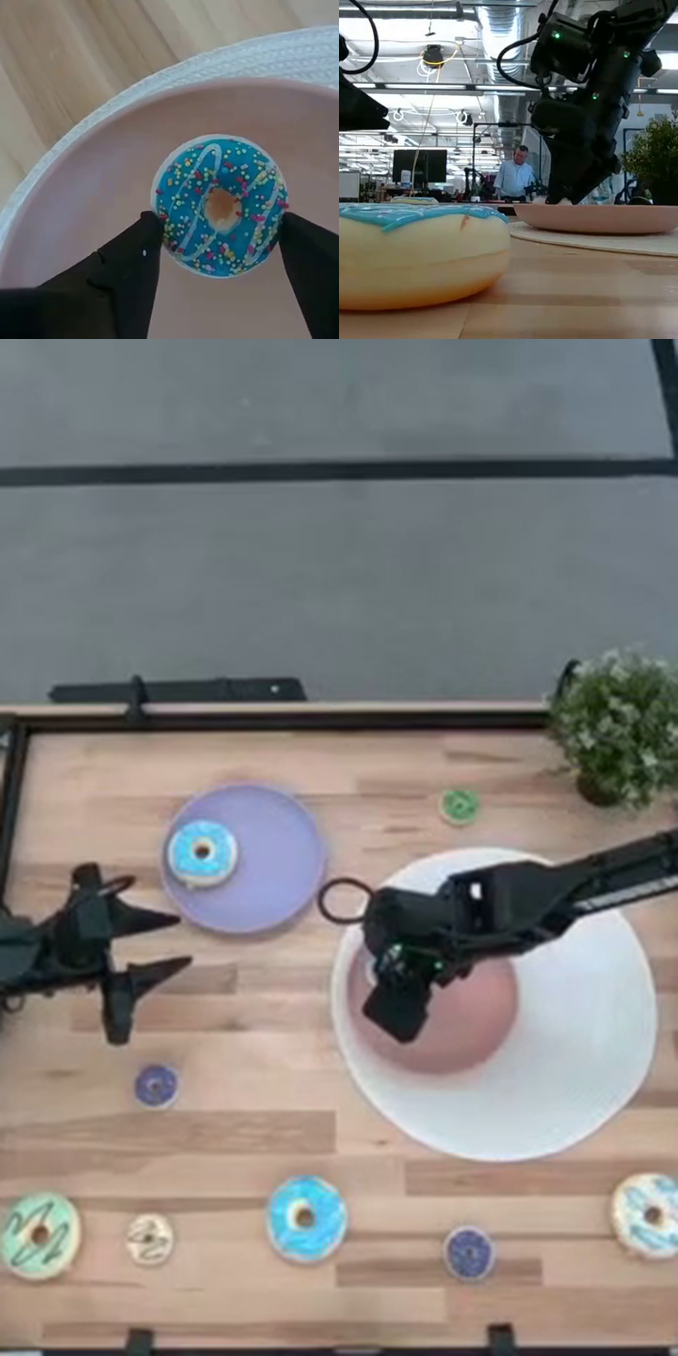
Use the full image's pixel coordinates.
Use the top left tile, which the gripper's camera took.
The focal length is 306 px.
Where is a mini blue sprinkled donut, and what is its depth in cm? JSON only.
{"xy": [219, 206], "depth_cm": 10.0}
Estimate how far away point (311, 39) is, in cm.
12.8
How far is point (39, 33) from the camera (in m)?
0.151
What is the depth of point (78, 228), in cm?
12.8
